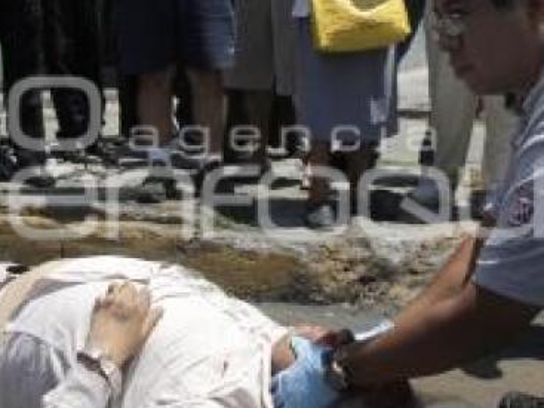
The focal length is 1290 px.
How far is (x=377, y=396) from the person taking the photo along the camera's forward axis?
9.63ft

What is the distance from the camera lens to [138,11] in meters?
5.40

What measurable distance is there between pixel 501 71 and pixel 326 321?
2164mm

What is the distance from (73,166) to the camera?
6112mm

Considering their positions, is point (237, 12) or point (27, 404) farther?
point (237, 12)

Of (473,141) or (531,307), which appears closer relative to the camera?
(531,307)

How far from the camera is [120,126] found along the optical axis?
7.10 meters

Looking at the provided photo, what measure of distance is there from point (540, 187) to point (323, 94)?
8.37 feet

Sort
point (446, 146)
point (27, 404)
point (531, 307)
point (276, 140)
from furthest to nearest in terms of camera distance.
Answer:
point (276, 140) > point (446, 146) > point (27, 404) > point (531, 307)

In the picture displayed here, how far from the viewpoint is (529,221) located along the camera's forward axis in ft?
8.39

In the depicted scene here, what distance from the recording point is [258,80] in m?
5.96

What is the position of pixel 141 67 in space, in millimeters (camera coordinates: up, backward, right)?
(576, -5409, -550)

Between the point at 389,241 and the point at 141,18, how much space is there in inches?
56.7

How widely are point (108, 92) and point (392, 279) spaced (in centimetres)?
540

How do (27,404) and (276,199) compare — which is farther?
(276,199)

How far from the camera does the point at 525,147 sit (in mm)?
2622

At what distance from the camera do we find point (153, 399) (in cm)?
305

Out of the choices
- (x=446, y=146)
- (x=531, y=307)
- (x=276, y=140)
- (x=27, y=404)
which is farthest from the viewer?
(x=276, y=140)

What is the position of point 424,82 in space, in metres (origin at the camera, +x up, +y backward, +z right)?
(0.99, -10.55, 1.23)

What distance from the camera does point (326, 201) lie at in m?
5.12

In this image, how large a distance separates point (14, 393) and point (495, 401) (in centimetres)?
145

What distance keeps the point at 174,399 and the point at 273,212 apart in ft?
7.64

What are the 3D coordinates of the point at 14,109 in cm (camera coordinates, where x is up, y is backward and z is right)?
(45, -606, -123)
